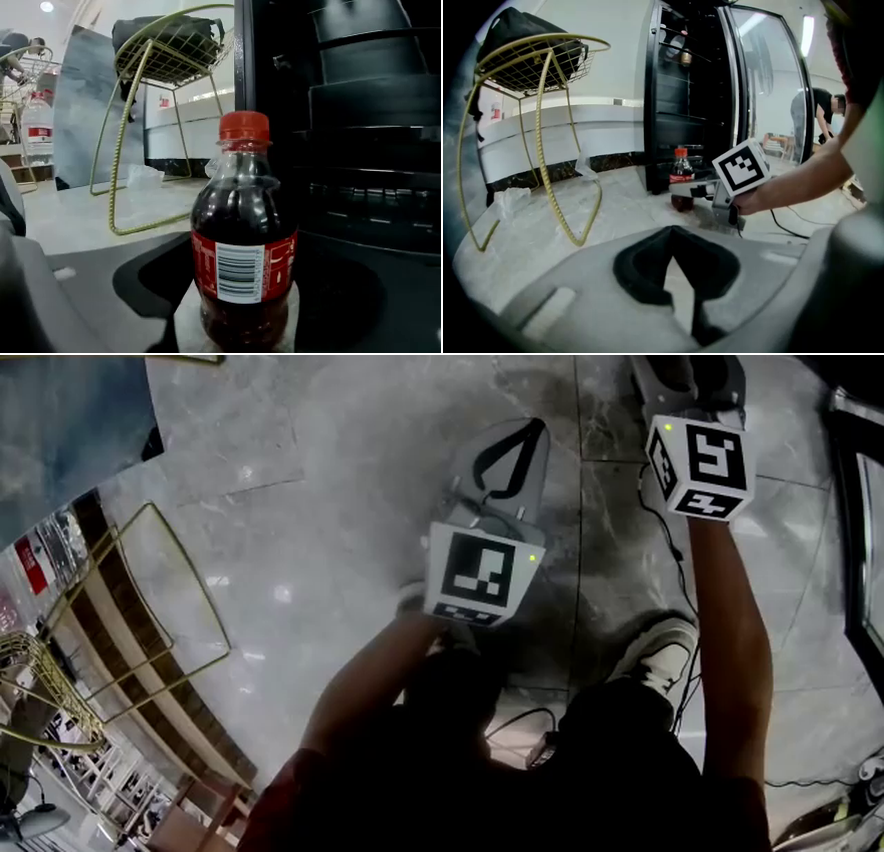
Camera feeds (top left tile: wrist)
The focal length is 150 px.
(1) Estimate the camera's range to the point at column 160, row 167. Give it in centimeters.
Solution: Looks like 96.0 centimeters.
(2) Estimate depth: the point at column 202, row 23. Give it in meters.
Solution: It's 0.355 meters away.
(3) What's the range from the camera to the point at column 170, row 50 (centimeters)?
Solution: Roughly 33.7 centimeters from the viewpoint.
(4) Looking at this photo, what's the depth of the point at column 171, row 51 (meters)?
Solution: The point at column 171, row 51 sits about 0.343 meters away.
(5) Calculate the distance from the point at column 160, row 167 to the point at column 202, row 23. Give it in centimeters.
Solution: Just about 80.4 centimeters.
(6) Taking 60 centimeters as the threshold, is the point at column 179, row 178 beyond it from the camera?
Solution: yes
